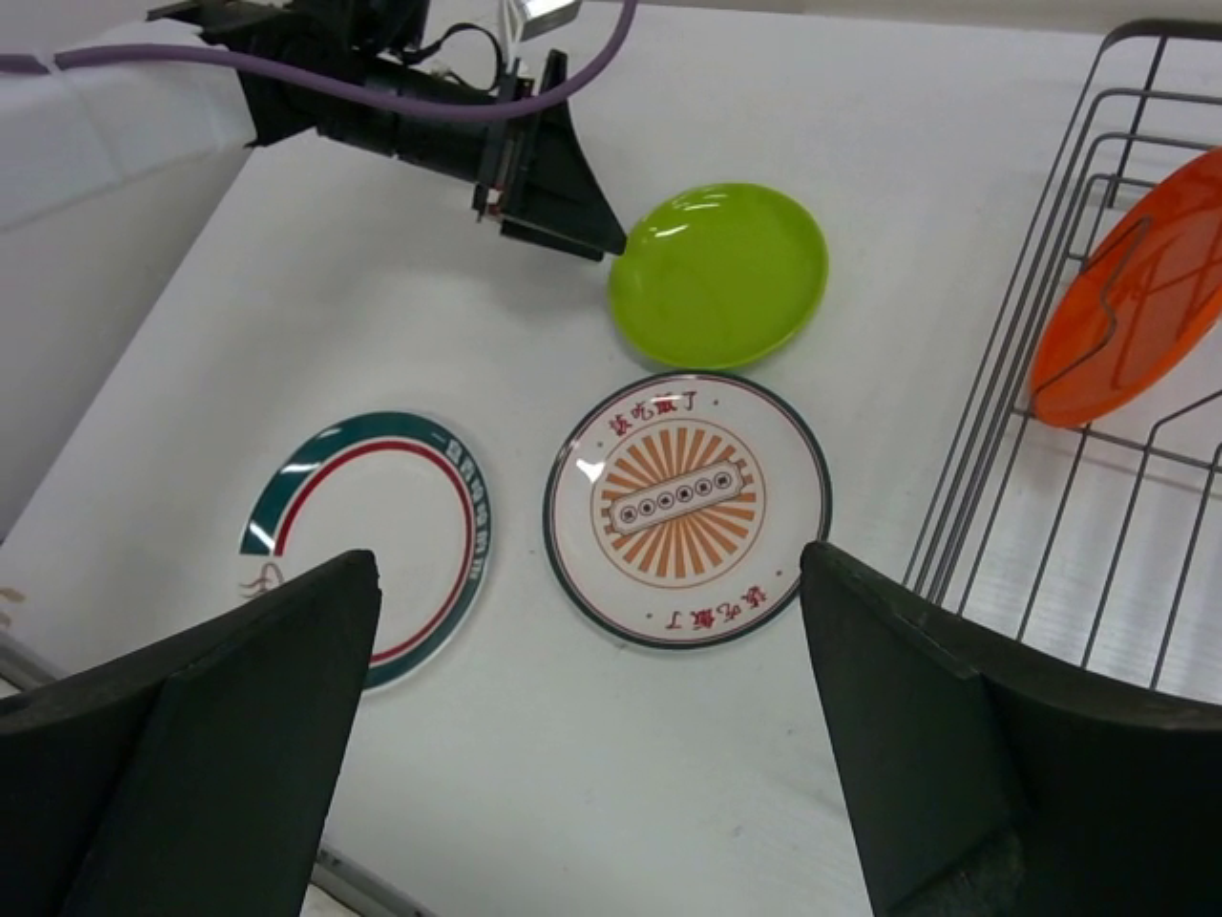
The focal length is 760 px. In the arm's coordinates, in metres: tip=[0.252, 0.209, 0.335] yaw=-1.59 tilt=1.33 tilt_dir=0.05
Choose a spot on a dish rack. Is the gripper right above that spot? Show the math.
Dish rack: at (1072, 539)
Spot straight below the gripper: (759, 726)
Offset right in the picture ≈ 0.178 m
Offset up in the picture ≈ 0.087 m
Picture right, in the arm's axes = (cos(yaw), sin(yaw)) = (cos(-1.59), sin(-1.59)) = (-0.019, -1.000)
Picture up, in the arm's axes = (-sin(yaw), cos(yaw)) = (1.000, -0.019)
Move = offset right × picture right + offset up × picture up = 0.178 × (-0.019, -1.000) + 0.087 × (1.000, -0.019) = (0.084, -0.180) m
Goal = tip + move = (0.252, 0.209) + (0.084, -0.180) = (0.336, 0.029) m
Distance to move = √(0.084² + (-0.180)²) = 0.199 m
Lined up (within 0.02 m)? 0.199 ≥ 0.02, so no
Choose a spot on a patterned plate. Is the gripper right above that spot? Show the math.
Patterned plate: at (690, 488)
Spot straight below the gripper: (759, 726)
Offset right in the picture ≈ -0.029 m
Offset up in the picture ≈ 0.141 m
Picture right, in the arm's axes = (cos(yaw), sin(yaw)) = (cos(-1.59), sin(-1.59)) = (-0.019, -1.000)
Picture up, in the arm's axes = (-sin(yaw), cos(yaw)) = (1.000, -0.019)
Move = offset right × picture right + offset up × picture up = -0.029 × (-0.019, -1.000) + 0.141 × (1.000, -0.019) = (0.142, 0.026) m
Goal = tip + move = (0.252, 0.209) + (0.142, 0.026) = (0.394, 0.235) m
Distance to move = √(0.142² + 0.026²) = 0.144 m
Lined up (within 0.02 m)? 0.144 ≥ 0.02, so no
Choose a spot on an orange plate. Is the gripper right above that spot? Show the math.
Orange plate: at (1142, 300)
Spot straight below the gripper: (759, 726)
Offset right in the picture ≈ 0.211 m
Offset up in the picture ≈ 0.175 m
Picture right, in the arm's axes = (cos(yaw), sin(yaw)) = (cos(-1.59), sin(-1.59)) = (-0.019, -1.000)
Picture up, in the arm's axes = (-sin(yaw), cos(yaw)) = (1.000, -0.019)
Move = offset right × picture right + offset up × picture up = 0.211 × (-0.019, -1.000) + 0.175 × (1.000, -0.019) = (0.171, -0.214) m
Goal = tip + move = (0.252, 0.209) + (0.171, -0.214) = (0.423, -0.005) m
Distance to move = √(0.171² + (-0.214)²) = 0.274 m
Lined up (within 0.02 m)? 0.274 ≥ 0.02, so no
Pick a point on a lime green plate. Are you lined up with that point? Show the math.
Lime green plate: at (718, 277)
Spot straight below the gripper: (759, 726)
Offset right in the picture ≈ 0.002 m
Offset up in the picture ≈ 0.294 m
Picture right, in the arm's axes = (cos(yaw), sin(yaw)) = (cos(-1.59), sin(-1.59)) = (-0.019, -1.000)
Picture up, in the arm's axes = (-sin(yaw), cos(yaw)) = (1.000, -0.019)
Move = offset right × picture right + offset up × picture up = 0.002 × (-0.019, -1.000) + 0.294 × (1.000, -0.019) = (0.294, -0.008) m
Goal = tip + move = (0.252, 0.209) + (0.294, -0.008) = (0.546, 0.201) m
Distance to move = √(0.294² + (-0.008)²) = 0.294 m
Lined up (within 0.02 m)? 0.294 ≥ 0.02, so no
